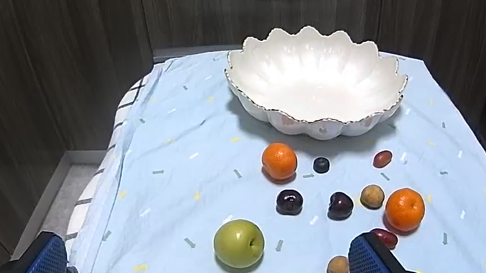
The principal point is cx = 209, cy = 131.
Input: What is the camera-relative position of the green apple, in cm, with the axes x right, y down, z forward?
Output: (2.9, 9.6, 30.9)
